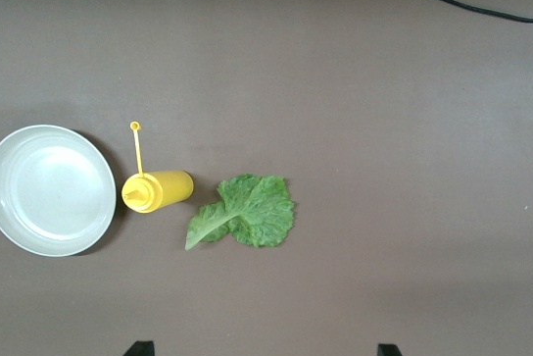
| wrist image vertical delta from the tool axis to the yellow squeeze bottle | Up 5 cm |
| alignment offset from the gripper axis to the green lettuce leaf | Left 5 cm, up 2 cm |
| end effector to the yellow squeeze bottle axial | 28 cm |
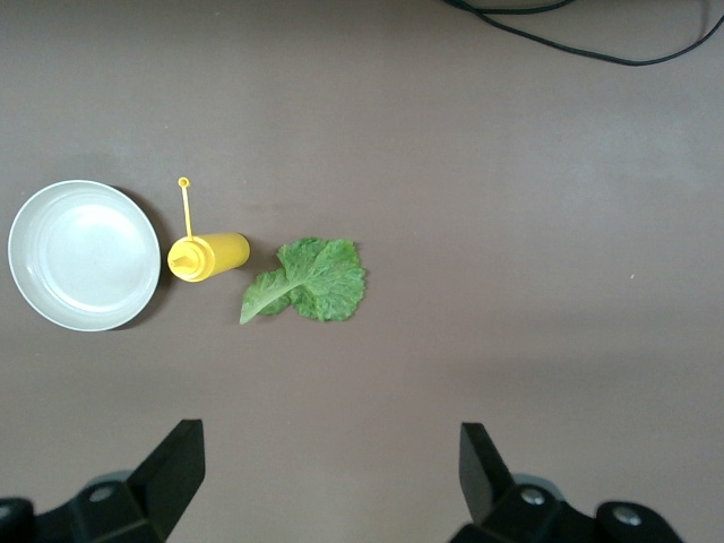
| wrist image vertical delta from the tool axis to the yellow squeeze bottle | Up 4 cm |
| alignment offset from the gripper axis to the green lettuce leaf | Left 5 cm, up 0 cm |
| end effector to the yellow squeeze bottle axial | 28 cm |
